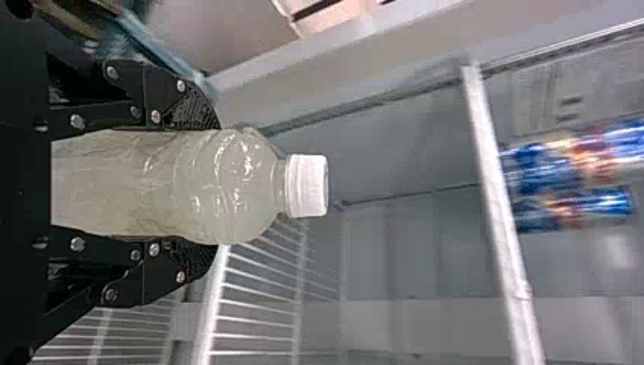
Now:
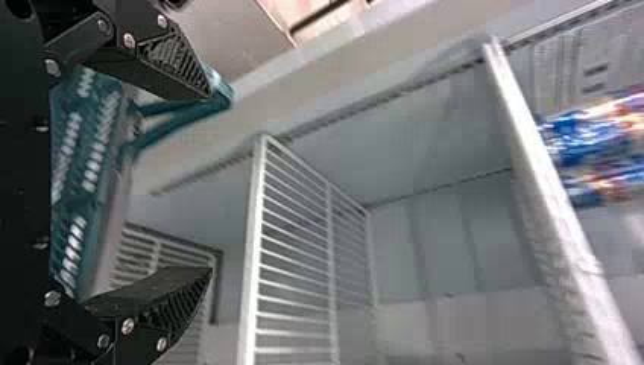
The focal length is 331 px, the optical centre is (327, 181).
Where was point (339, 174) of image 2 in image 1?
hidden
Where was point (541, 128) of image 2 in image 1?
[505, 155]
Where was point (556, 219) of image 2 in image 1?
[500, 245]
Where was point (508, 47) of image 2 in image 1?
[487, 71]
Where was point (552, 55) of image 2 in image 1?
[529, 83]
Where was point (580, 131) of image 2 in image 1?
[538, 163]
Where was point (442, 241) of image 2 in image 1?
[414, 245]
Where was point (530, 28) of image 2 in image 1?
[509, 56]
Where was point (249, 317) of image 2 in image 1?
[212, 303]
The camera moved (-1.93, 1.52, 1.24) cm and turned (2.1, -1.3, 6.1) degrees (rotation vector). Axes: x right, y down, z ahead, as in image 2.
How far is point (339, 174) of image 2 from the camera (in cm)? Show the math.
In image 1: hidden, so can't triangulate
Estimated depth ≈ 56.5 cm
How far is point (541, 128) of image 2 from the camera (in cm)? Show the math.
In image 1: (505, 155)
Lens distortion: small
Without the rotation = (505, 155) rotated by (-2.1, 1.3, -6.1) degrees = (511, 148)
Parallax in x = 511 - 541 = -30 px
Pixels from centre = 511 - 327 = 184 px
Depth = (focal length × move right - pixels from centre × move ahead) / parallax = (331 × (-1.93) - 184 × 1.24) / (-30) = (-638.83 - 228.16) / (-30) = -866.99 / (-30) = 28.9 cm
